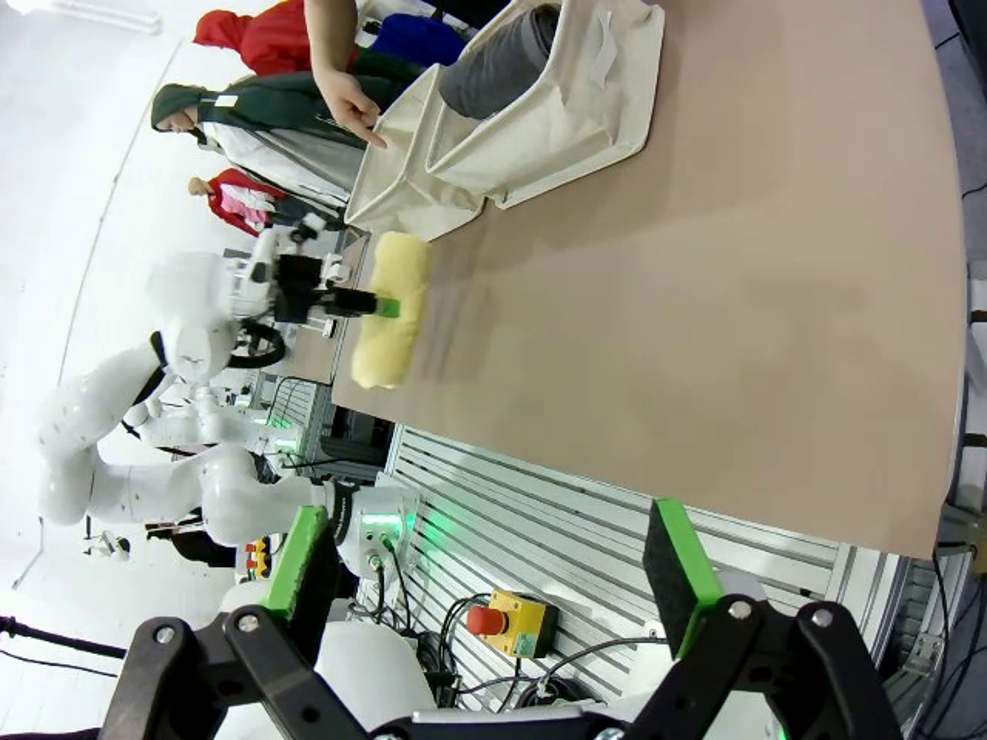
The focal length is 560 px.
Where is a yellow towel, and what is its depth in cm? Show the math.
Pixel: (386, 346)
Opposite edges: (375, 386), (409, 235)
Span in pixels = √((409 − 375)² + (386 − 235)²) = 155 px
Actual span ≈ 21.9 cm
Depth = focal length × actual span / span in pixels = 560 × 21.9 / 155 = 79.1 cm
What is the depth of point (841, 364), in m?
0.307
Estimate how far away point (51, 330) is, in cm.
354.2
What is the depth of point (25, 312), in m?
3.410
